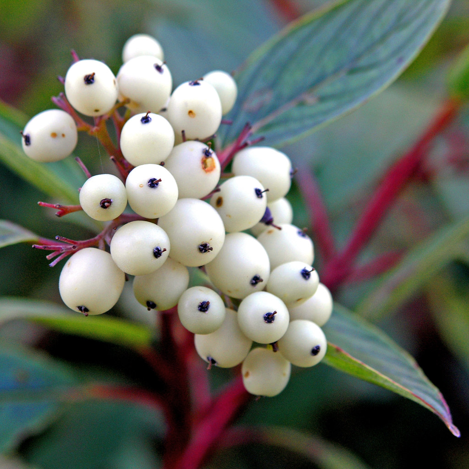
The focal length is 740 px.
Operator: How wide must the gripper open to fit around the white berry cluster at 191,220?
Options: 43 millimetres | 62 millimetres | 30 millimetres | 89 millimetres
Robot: 30 millimetres
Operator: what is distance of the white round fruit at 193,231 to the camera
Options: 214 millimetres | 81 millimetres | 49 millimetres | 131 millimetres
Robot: 81 millimetres
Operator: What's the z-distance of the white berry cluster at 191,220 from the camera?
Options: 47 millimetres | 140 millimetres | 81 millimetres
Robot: 81 millimetres
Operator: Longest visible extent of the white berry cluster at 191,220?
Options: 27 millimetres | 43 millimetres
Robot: 43 millimetres
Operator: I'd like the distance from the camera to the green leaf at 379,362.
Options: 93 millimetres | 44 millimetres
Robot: 93 millimetres
